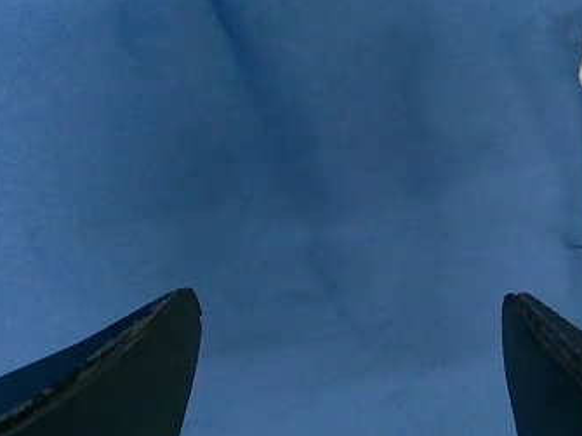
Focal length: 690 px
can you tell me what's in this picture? it's a close-up of slightly wrinkled blue fabric, with two dark gripper fingers poking in from the bottom corners and a bit of something pale at the right edge.
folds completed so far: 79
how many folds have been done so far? 79 folds have been completed so far.
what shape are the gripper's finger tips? they're rounded at the ends and get wider toward the bottom of the picture.
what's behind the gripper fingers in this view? wrinkled blue fabric
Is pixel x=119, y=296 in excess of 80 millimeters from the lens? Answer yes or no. yes
